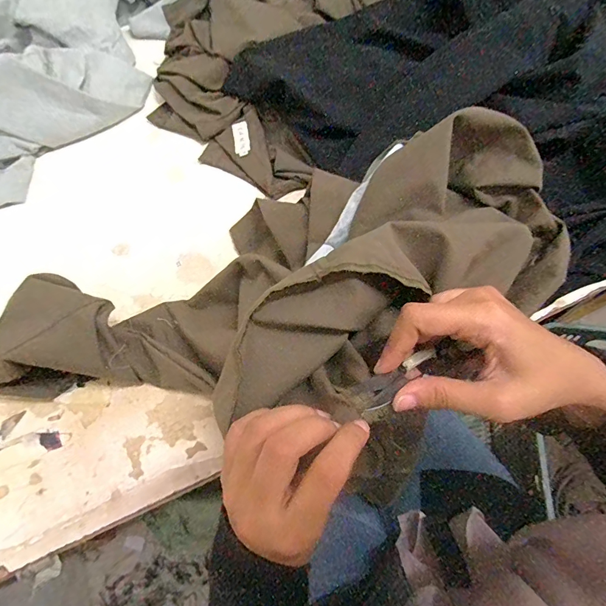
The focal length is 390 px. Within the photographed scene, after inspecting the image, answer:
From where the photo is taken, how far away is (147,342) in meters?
0.375

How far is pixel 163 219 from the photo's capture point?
483mm

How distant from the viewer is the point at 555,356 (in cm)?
22.8

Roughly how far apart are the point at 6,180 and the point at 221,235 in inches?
10.77

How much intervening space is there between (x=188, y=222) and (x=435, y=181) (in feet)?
0.956

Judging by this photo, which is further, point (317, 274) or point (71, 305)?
point (71, 305)

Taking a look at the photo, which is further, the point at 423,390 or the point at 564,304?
the point at 564,304

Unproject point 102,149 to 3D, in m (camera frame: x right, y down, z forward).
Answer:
(-0.263, -0.201, 0.532)

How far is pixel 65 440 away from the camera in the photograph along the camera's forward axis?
13.99 inches

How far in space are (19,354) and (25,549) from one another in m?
0.155

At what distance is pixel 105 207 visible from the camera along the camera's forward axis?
49.0 cm

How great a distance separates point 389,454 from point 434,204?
329 mm

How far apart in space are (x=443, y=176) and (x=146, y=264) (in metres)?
0.325

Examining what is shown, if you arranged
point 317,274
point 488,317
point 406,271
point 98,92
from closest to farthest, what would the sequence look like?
point 488,317
point 317,274
point 406,271
point 98,92

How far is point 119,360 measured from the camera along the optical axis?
0.353 meters

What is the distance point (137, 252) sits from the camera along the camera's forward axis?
461mm

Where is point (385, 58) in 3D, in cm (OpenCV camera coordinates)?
(10.9, -31.7, 52.3)

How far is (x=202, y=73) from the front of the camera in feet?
1.900

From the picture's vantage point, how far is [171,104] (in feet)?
1.821

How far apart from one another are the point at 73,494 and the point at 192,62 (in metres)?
0.578

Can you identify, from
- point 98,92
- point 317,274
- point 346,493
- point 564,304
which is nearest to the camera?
point 317,274

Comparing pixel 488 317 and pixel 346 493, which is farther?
pixel 346 493

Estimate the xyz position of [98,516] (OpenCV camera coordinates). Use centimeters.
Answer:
(-16.9, 17.8, 32.4)
